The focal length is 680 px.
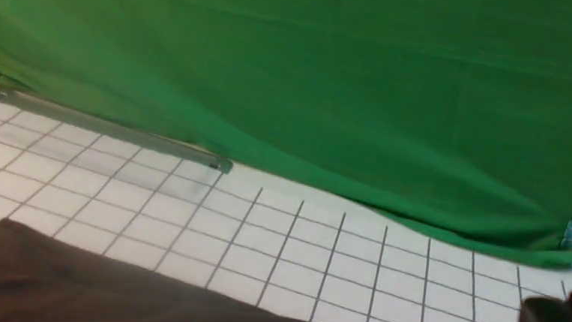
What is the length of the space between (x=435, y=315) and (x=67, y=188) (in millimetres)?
375

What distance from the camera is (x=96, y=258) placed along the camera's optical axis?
597 millimetres

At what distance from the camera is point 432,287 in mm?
660

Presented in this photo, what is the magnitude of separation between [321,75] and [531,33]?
0.22 meters

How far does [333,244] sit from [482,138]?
0.635 ft

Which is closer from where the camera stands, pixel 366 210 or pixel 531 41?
pixel 531 41

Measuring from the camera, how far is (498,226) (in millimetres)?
740

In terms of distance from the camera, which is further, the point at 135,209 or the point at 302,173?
the point at 302,173

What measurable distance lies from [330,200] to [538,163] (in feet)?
0.74

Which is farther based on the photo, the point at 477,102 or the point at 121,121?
the point at 121,121

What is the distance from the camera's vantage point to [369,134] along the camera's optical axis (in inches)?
29.22

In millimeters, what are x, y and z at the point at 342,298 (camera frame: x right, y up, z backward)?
(52, -126, -619)

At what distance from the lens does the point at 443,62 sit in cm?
68.6

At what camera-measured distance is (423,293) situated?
651 millimetres

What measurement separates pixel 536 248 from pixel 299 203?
0.27 metres

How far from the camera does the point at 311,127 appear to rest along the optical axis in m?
0.76

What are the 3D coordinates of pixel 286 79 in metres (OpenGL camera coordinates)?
(0.001, 0.088, -0.743)

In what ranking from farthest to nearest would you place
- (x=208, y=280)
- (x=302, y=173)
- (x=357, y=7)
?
1. (x=302, y=173)
2. (x=357, y=7)
3. (x=208, y=280)

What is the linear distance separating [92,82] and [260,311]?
412 mm

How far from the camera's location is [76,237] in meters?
0.62

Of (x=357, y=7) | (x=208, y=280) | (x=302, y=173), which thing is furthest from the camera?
(x=302, y=173)

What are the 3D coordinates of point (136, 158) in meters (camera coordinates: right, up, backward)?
(-0.162, 0.002, -0.751)

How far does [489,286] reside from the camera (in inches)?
26.87
